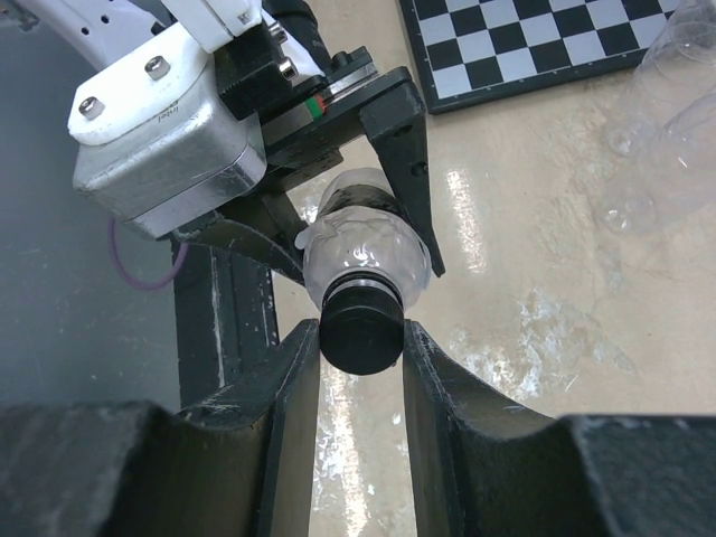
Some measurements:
Tell which is farther away: the spot at (591, 57) or the spot at (364, 22). The spot at (364, 22)
Depth reading at the spot at (226, 371)? 45.7cm
How far back from the lens is the spot at (84, 275)? 50.7cm
Give me the depth of the spot at (347, 399). 43.9cm
Please identify which of the spot at (216, 379) and the spot at (685, 90) is nearest the camera. The spot at (685, 90)
Say how far the spot at (84, 275) is from the spot at (347, 399). 34.0cm
what's the real distance the spot at (591, 57) to the spot at (226, 371) 50.7cm
